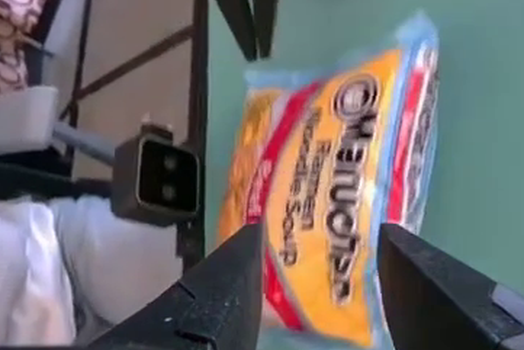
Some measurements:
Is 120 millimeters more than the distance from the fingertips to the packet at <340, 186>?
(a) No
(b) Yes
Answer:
b
